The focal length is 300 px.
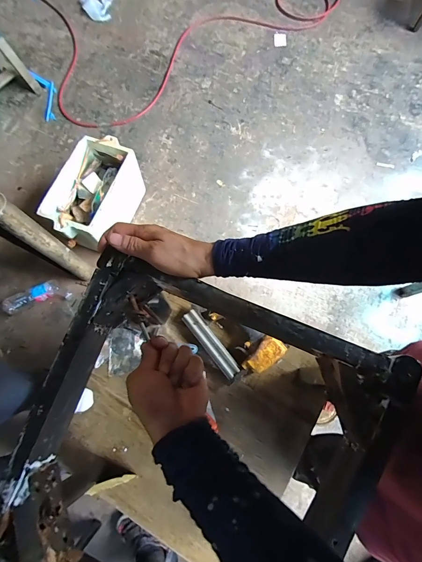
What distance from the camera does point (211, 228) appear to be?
147.7cm

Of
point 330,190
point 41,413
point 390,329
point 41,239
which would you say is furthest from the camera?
point 330,190

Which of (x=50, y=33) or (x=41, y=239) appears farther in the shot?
(x=50, y=33)

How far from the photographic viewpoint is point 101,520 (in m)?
1.092

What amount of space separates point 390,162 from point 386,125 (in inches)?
9.08

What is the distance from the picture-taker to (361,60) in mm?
1780

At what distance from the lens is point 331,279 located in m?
0.362

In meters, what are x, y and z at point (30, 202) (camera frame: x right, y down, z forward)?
(-0.929, -0.405, 1.550)

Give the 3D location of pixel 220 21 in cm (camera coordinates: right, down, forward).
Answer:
(5.8, -157.8, 183.6)

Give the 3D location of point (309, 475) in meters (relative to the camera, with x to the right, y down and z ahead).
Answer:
(0.237, 0.466, 0.723)

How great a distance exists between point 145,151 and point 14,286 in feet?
3.016

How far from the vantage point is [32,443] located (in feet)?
1.119

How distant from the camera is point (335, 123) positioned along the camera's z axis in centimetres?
165.8

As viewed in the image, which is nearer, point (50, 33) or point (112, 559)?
point (112, 559)

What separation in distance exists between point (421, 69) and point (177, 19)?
4.911 ft

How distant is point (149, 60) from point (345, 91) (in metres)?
1.152

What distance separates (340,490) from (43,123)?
2.086m

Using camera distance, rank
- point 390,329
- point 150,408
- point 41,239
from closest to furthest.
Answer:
point 150,408, point 41,239, point 390,329

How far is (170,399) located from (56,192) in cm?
118.8

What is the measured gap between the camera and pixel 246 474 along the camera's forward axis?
297 millimetres

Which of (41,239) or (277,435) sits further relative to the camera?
(41,239)

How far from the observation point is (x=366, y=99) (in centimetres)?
168.5

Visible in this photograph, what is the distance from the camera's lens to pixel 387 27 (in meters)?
1.841
